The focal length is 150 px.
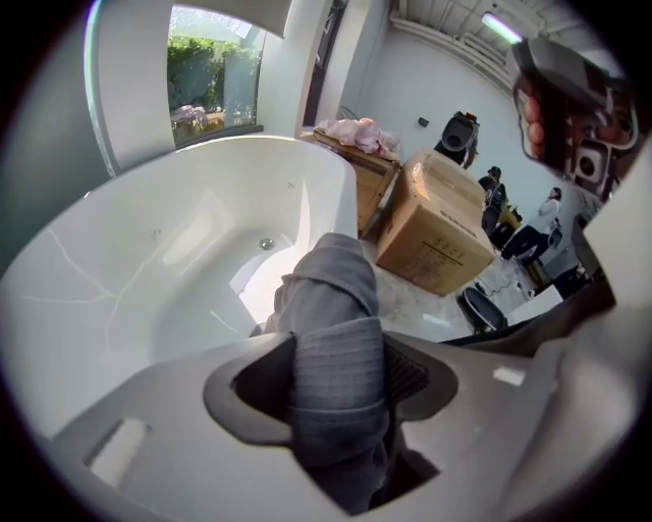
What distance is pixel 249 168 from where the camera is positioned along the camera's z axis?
1.797 ft

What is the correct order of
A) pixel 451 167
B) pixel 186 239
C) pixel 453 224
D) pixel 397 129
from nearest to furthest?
1. pixel 186 239
2. pixel 453 224
3. pixel 451 167
4. pixel 397 129

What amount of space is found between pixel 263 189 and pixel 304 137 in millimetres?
742

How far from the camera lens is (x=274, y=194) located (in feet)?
2.128

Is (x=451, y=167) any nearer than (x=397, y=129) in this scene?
Yes

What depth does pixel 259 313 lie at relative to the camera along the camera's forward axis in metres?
0.507

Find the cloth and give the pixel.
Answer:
[329,290]

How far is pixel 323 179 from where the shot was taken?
52.4cm

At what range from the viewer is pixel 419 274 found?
2.639 feet

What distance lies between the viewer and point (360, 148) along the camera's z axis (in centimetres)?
62.5

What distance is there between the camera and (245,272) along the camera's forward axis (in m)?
0.584

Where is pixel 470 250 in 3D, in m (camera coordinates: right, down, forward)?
(0.678, -0.041, 0.582)

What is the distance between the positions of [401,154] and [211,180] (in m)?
3.128

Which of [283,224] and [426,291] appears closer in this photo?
[283,224]

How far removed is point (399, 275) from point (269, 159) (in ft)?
2.993

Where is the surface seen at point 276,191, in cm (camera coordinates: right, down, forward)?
(-23.9, -30.8, 64.3)

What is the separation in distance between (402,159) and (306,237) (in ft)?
9.758

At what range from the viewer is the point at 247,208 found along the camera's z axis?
2.104 feet
